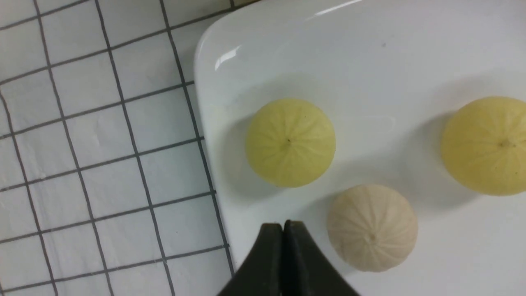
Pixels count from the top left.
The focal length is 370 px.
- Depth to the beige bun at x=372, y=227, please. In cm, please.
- Around 20.0 centimeters
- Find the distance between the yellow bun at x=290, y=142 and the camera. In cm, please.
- Around 20.5 centimeters
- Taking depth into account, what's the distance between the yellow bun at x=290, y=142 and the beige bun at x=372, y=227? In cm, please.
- Around 6.3 centimeters
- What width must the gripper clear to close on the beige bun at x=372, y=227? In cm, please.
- Around 5.0 centimeters
